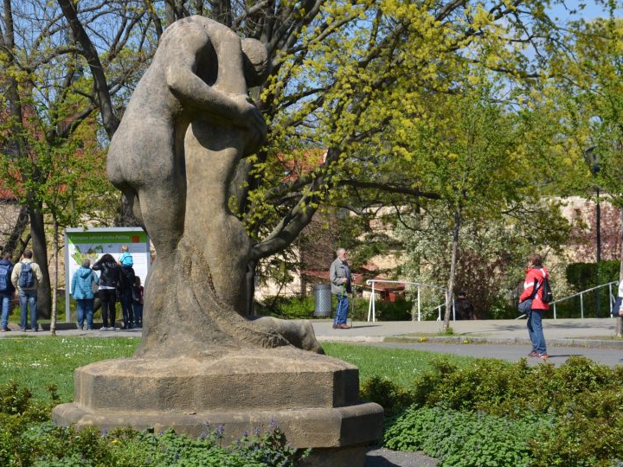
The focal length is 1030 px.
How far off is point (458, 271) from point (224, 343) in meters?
26.6

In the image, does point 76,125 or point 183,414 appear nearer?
point 183,414

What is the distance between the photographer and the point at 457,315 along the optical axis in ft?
108

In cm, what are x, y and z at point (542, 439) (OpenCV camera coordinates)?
(156, 140, 695)

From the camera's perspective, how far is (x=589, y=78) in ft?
73.7

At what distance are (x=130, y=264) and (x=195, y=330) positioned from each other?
1582 cm

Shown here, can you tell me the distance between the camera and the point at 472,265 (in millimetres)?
32450

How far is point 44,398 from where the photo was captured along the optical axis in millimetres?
9627

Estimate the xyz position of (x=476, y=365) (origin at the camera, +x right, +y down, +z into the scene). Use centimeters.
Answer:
(155, 124, 964)

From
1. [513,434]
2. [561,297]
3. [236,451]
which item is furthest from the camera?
[561,297]

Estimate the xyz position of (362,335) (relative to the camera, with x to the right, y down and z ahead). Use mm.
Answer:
(1047, 2119, 21225)

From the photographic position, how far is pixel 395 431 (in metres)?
7.95

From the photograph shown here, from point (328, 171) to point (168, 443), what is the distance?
16869mm

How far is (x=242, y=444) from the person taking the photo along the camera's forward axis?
19.2ft

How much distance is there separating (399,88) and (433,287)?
1160 centimetres

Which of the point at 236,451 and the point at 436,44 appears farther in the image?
the point at 436,44

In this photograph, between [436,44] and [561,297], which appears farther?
[561,297]

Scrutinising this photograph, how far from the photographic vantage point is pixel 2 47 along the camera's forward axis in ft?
78.0

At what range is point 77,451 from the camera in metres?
5.47

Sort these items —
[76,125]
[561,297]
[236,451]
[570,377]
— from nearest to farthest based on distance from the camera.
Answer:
[236,451] < [570,377] < [76,125] < [561,297]

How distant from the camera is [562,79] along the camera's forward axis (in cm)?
2346

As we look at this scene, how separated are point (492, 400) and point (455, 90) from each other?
623 inches

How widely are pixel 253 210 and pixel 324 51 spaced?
3.83 m
